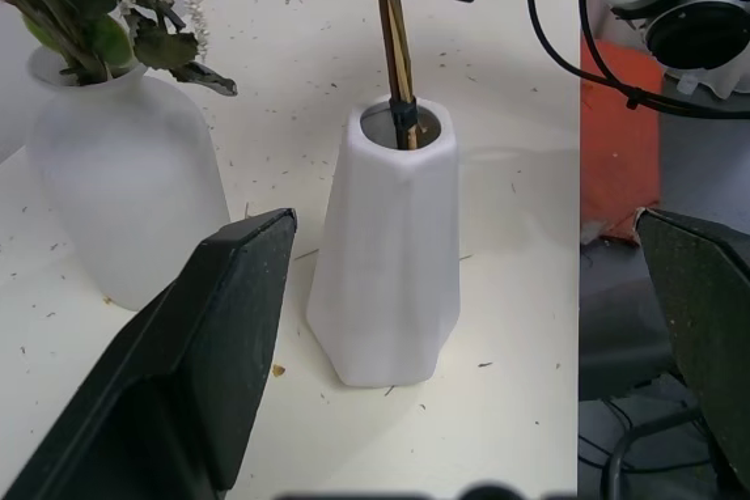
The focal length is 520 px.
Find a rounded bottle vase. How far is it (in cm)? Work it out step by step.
Position in the image: (121, 178)
Endpoints: (47, 200), (203, 116)
Size in pixels = √((203 - 47)² + (200 - 116)²) = 177 px
Actual size ≈ 7.6 cm
Depth = focal length × actual size / size in pixels = 520 × 7.6 / 177 = 22.3 cm
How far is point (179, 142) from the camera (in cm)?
22.6
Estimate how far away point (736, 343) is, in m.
0.072
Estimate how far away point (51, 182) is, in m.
0.217
